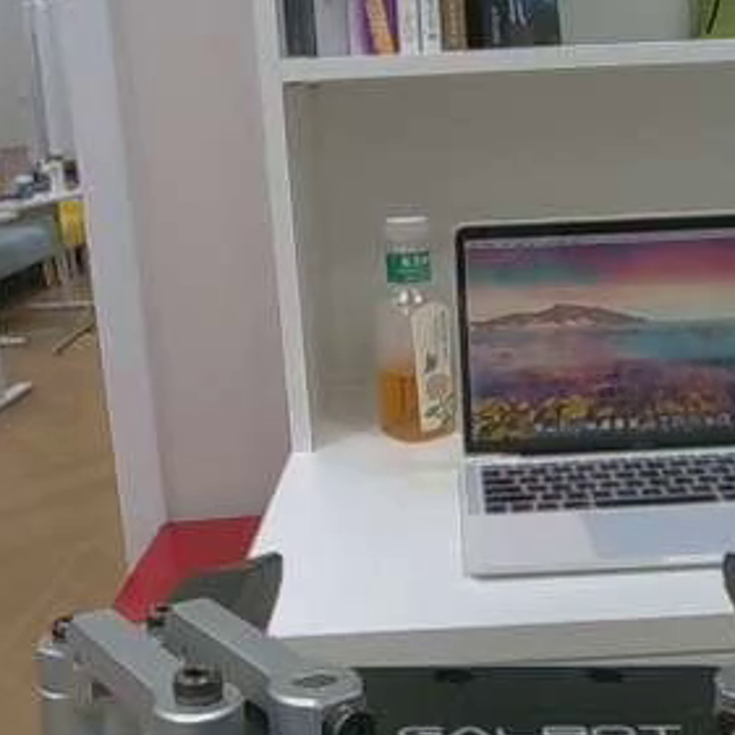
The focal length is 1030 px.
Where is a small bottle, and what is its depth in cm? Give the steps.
Location: (411, 325)
Endpoints: (409, 217), (418, 439)
Apparent size = sqrt((418 - 409)^2 + (439 - 217)^2) = 222 px
Actual size ≈ 20.5 cm
Depth = focal length * actual size / apparent size = 1030 * 20.5 / 222 = 95.1 cm
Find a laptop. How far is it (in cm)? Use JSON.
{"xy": [644, 354], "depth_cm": 83.0}
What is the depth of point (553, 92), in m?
1.101
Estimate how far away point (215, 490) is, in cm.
120.4
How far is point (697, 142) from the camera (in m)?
1.115
